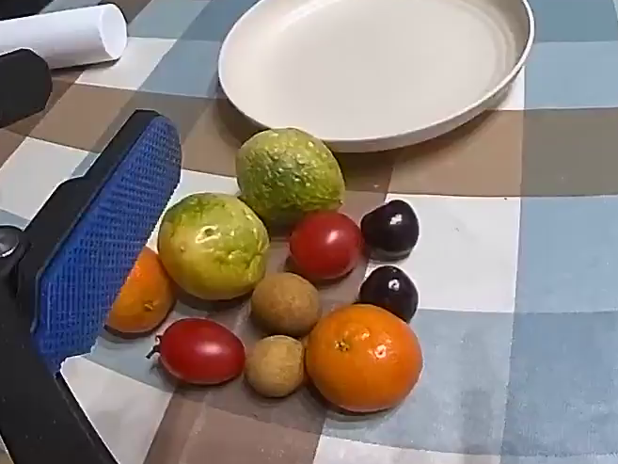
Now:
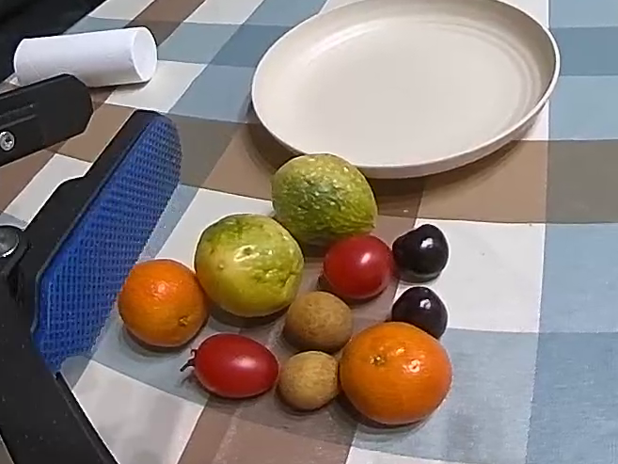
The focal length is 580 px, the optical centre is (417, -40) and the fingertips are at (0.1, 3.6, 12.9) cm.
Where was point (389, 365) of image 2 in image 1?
[355, 351]
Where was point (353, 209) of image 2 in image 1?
[319, 185]
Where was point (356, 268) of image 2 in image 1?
[322, 247]
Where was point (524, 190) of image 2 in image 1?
[498, 162]
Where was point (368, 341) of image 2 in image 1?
[333, 325]
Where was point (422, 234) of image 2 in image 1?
[391, 210]
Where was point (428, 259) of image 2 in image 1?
[398, 236]
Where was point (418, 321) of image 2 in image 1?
[386, 303]
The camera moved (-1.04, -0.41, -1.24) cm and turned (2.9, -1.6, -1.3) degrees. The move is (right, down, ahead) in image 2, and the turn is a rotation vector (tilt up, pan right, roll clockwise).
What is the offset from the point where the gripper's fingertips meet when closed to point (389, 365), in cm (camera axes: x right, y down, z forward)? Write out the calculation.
Same point in image 1: (355, 351)
Lens distortion: too large to triangulate
Depth by eye ≈ 17.7 cm
Right of the camera ≈ -1.1 cm
Down from the camera ≈ 15.1 cm
From the fingertips = (right, down, depth) − fingertips = (-1.1, 15.1, 17.7) − (0.1, 3.6, 12.9) = (-1.2, 11.5, 4.8) cm
Between the fingers? no
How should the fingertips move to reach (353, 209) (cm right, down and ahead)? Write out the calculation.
Same point in image 1: (319, 185)
Lens distortion: too large to triangulate
Depth by eye ≈ 26.2 cm
Right of the camera ≈ -3.1 cm
Down from the camera ≈ 12.1 cm
From the fingertips = (right, down, depth) − fingertips = (-3.1, 12.1, 26.2) − (0.1, 3.6, 12.9) = (-3.2, 8.5, 13.3) cm
Between the fingers? no
